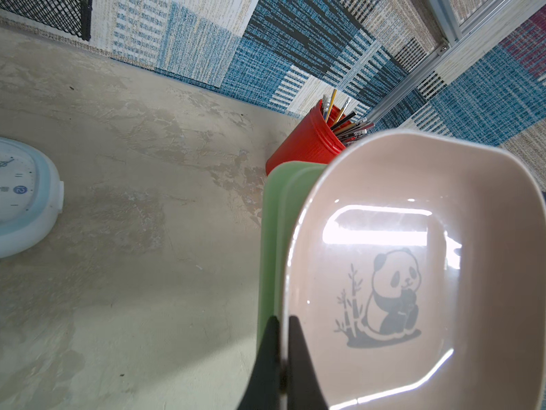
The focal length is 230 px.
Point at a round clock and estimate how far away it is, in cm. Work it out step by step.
Position in the image: (15, 184)
Edges: (16, 141), (16, 253)
Size in pixels = 253 - 141 = 112 px
Physical size: about 9.4 cm
Depth = focal length * physical size / size in pixels = 230 * 9.4 / 112 = 19.3 cm
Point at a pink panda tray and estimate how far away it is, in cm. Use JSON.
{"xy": [416, 294], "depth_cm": 14.3}
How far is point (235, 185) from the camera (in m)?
0.38
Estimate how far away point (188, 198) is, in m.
0.32
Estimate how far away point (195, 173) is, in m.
0.35
